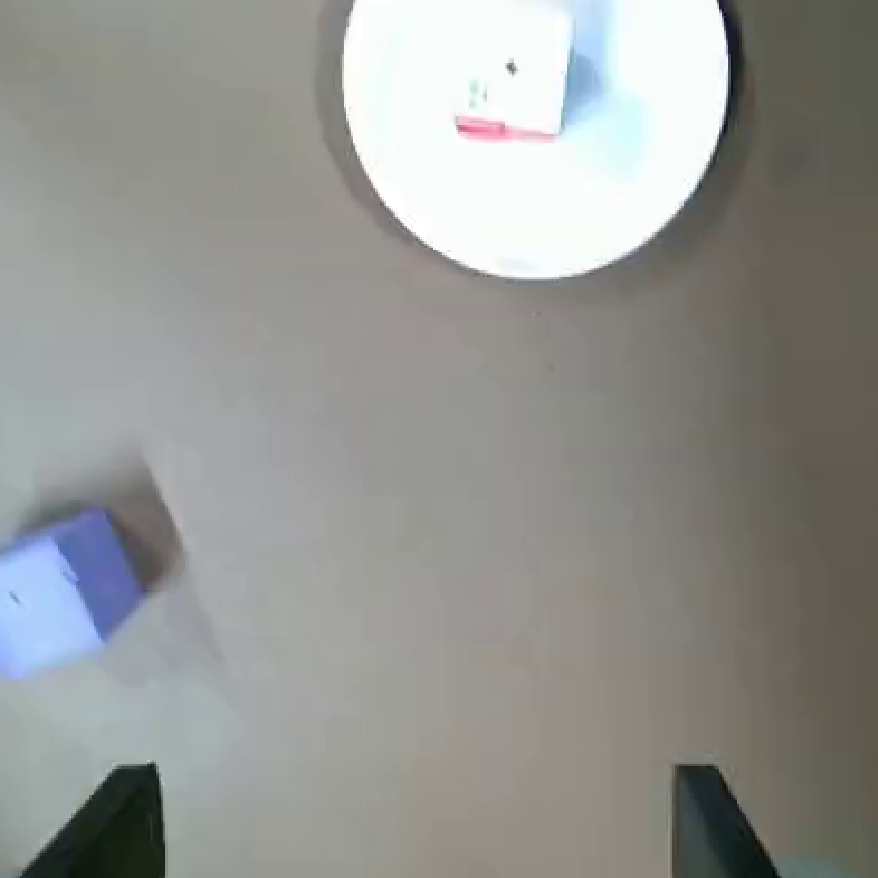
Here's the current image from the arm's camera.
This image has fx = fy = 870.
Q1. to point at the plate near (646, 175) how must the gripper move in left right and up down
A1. 9.3 cm to the right / 16.7 cm up

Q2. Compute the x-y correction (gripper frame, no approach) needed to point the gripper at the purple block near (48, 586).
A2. 20.1 cm to the left / 3.4 cm down

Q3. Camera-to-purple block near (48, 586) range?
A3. 42.3 cm

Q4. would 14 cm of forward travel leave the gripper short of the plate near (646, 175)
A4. yes

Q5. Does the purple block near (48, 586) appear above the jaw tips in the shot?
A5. yes

